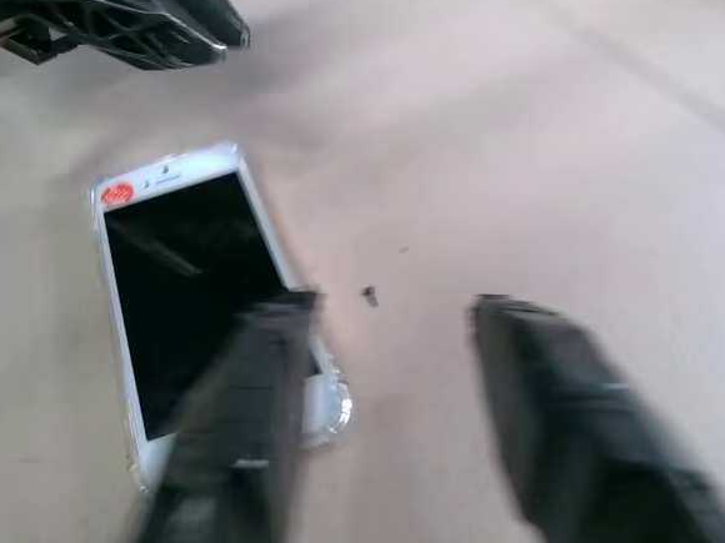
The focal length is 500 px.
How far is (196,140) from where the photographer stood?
0.646 ft

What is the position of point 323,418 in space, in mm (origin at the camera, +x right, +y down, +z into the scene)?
(-11, 41, 136)

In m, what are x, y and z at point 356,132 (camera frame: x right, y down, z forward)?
(-0.002, -0.057, 0.201)

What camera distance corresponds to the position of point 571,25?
9.75 inches

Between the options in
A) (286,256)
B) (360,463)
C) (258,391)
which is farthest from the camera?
(286,256)

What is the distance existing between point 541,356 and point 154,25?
13.1 centimetres

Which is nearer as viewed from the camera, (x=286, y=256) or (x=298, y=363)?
(x=298, y=363)

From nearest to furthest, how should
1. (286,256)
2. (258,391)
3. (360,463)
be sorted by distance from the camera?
1. (258,391)
2. (360,463)
3. (286,256)

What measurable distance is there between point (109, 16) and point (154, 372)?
10.2 cm

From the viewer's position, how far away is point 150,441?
0.133 m

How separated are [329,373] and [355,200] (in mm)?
68

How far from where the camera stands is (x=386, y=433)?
131mm

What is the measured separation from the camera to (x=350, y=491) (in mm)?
122

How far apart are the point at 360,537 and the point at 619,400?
3.00 inches

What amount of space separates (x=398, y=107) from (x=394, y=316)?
10.1 centimetres

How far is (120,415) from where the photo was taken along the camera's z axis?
0.141 meters

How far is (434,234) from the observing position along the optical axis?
0.566 ft

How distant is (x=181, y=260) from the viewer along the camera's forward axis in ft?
0.548

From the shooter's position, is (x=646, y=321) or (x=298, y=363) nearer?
(x=298, y=363)

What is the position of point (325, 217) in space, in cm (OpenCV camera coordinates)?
(-1.3, -1.9, 17.7)

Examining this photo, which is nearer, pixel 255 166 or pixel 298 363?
pixel 298 363

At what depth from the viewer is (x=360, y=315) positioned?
0.504 ft

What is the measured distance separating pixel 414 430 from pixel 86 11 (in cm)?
14.6
